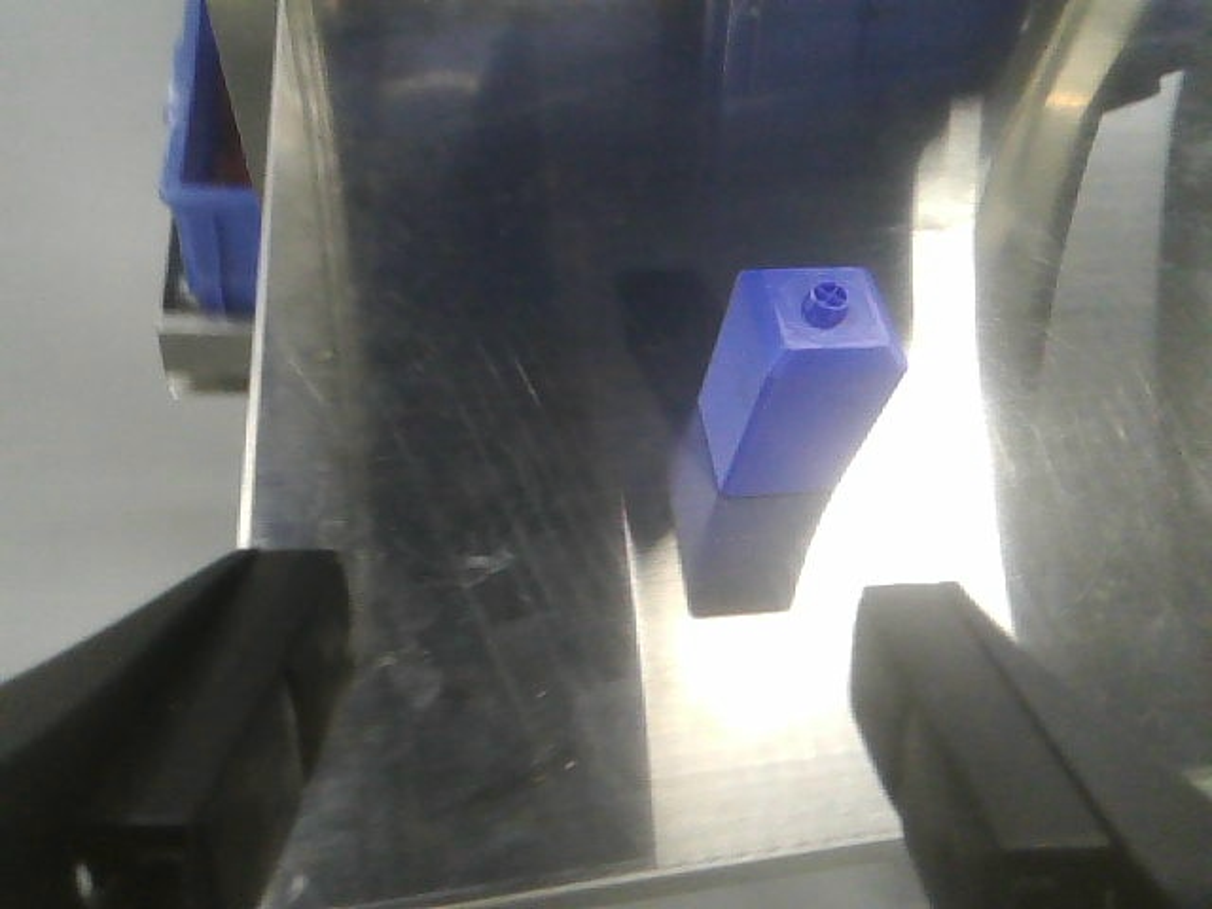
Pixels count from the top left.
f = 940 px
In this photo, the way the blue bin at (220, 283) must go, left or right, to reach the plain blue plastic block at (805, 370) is right.
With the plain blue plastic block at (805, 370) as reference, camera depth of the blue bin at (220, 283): farther.
